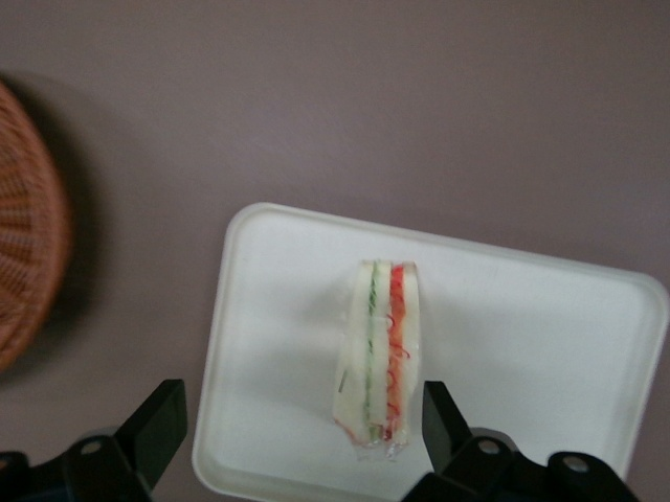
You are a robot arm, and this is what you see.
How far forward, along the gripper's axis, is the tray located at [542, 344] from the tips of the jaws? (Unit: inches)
7 inches
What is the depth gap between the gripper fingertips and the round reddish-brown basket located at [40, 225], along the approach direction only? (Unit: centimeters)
15 centimeters
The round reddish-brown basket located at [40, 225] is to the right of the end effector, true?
No
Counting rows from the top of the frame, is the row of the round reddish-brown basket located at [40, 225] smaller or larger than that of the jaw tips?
Smaller
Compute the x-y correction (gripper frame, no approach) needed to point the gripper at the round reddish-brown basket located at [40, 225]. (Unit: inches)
Left: 8 inches, up: 2 inches
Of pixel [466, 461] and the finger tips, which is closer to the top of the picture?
The finger tips
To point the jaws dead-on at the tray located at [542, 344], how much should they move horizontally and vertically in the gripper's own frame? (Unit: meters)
Right: 0.19 meters, down: 0.05 meters
